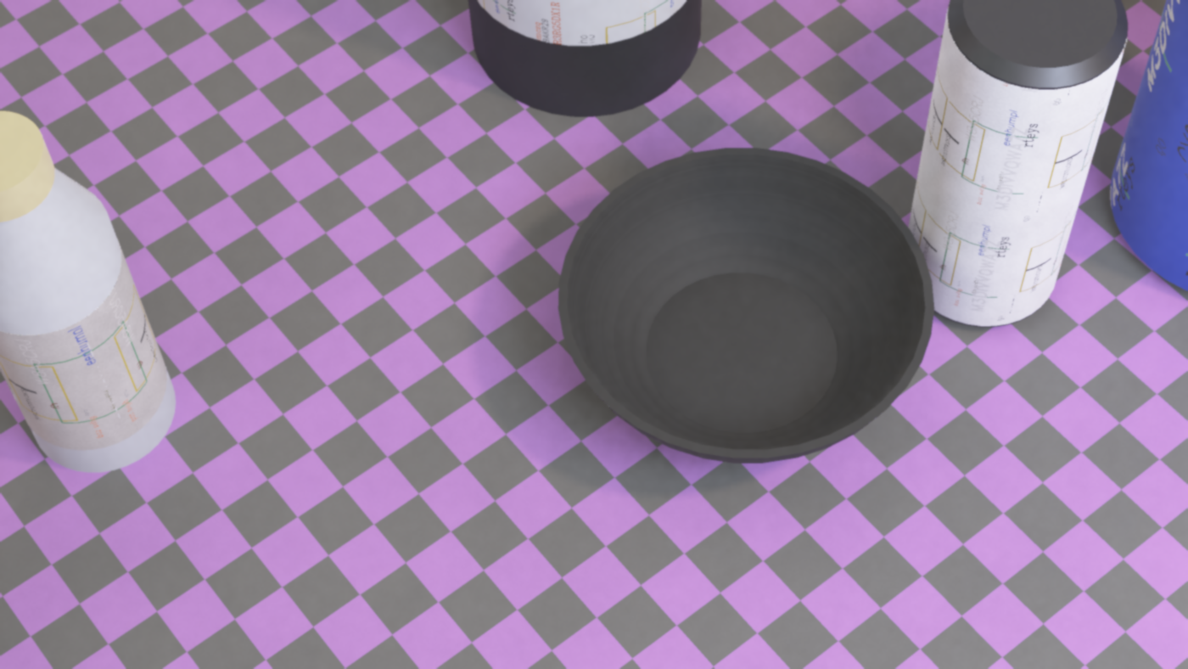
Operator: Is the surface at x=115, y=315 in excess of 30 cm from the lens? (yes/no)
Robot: yes
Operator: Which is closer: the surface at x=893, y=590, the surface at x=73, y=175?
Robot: surface at x=893, y=590
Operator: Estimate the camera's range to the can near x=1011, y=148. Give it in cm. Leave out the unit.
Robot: 60.7
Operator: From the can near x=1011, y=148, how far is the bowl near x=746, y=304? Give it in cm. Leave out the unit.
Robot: 12.3
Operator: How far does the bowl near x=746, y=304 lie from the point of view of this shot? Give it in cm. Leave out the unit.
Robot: 69.5
